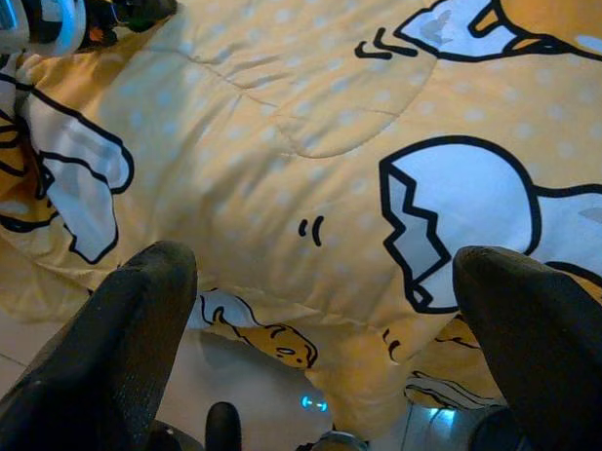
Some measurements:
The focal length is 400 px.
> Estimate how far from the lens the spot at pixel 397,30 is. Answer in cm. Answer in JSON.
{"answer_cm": 28.3}
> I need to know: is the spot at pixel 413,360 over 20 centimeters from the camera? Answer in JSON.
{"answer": true}
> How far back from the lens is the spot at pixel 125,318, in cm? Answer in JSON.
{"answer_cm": 6.4}
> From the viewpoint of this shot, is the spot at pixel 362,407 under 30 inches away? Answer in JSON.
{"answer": true}
